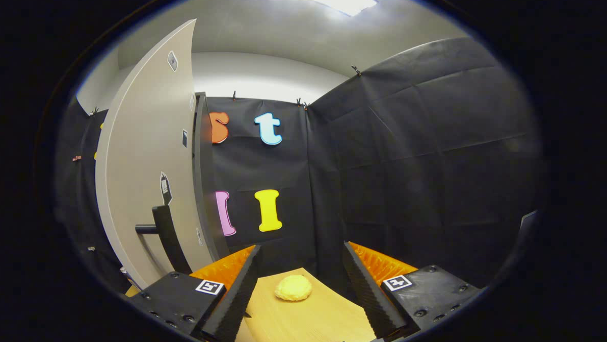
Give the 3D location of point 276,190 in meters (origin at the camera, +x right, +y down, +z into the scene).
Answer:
(-0.173, 0.146, 1.049)

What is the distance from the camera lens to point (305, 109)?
49.93 inches

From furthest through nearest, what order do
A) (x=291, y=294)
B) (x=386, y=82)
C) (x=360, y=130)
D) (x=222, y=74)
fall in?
1. (x=222, y=74)
2. (x=360, y=130)
3. (x=386, y=82)
4. (x=291, y=294)

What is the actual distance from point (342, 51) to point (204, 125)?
175.9cm

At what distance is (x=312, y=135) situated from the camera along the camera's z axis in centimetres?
116.6

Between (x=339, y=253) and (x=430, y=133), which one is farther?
(x=339, y=253)

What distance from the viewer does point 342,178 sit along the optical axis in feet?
3.023

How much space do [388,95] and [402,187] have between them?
478 millimetres

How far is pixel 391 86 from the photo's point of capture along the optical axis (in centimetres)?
58.7

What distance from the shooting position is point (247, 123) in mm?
1008

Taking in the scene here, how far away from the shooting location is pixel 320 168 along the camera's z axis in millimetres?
1094

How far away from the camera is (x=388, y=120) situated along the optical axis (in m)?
0.644

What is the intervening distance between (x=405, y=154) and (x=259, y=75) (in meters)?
1.303

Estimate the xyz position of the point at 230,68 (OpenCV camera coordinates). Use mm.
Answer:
(-615, -1003, 1032)

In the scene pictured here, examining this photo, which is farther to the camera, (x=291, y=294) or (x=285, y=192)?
(x=285, y=192)

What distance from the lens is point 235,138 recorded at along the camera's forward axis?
3.121ft

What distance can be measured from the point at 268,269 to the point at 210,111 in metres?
1.286
